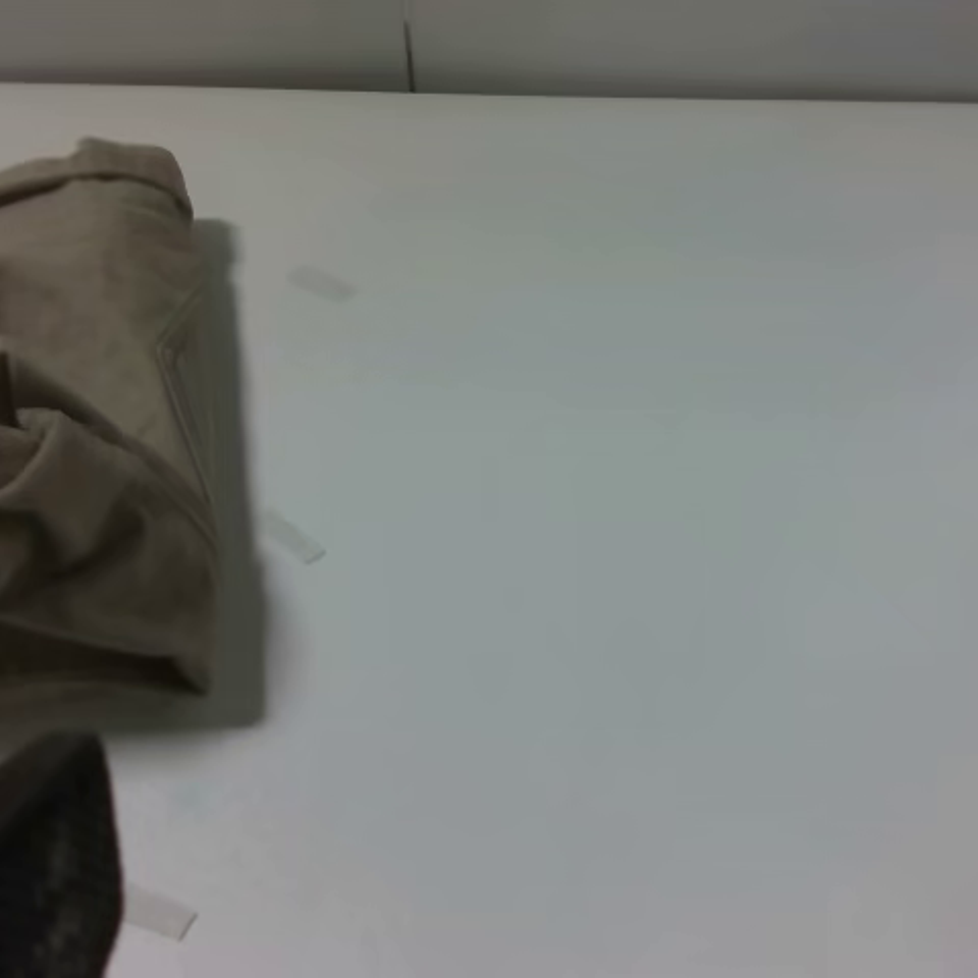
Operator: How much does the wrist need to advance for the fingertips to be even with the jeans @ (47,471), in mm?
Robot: About 246mm, forward only.
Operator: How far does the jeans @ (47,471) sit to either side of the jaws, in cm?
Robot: Approximately 14.2cm to the left.
